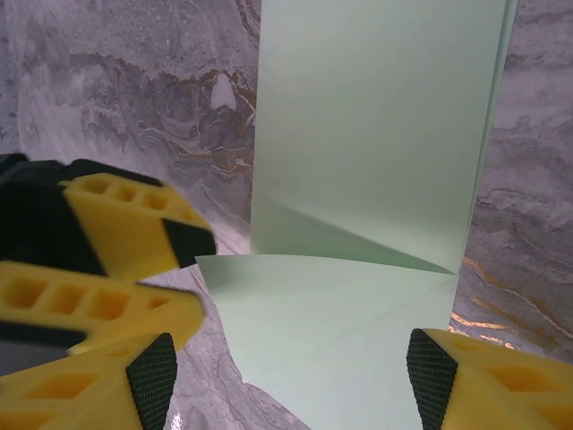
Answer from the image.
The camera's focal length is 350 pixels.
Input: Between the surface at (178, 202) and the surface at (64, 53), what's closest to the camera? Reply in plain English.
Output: Comparing the surface at (178, 202) with the surface at (64, 53), the nearer to the camera is the surface at (178, 202).
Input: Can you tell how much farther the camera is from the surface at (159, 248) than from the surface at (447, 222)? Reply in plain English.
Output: Relative to the surface at (447, 222), the surface at (159, 248) is further back by 42 mm.
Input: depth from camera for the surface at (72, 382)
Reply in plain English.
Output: Judging by eye, the surface at (72, 382) is 71 mm from the camera.
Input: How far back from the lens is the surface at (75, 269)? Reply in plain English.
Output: The z-distance from the camera to the surface at (75, 269) is 158 mm.
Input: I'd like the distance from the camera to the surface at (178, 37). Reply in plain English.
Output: Along the camera's viewing axis, the surface at (178, 37) is 200 mm out.
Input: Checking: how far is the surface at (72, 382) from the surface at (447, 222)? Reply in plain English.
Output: A string stretched from the surface at (72, 382) to the surface at (447, 222) would measure 106 mm.
